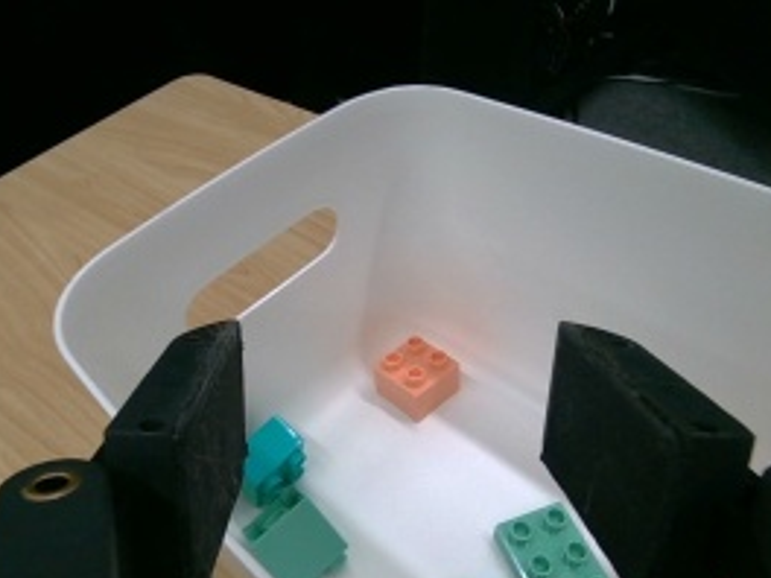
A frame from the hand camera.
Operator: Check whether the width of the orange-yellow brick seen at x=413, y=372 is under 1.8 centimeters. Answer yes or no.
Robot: No
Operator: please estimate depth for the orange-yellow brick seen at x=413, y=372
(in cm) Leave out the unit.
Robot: 31.2
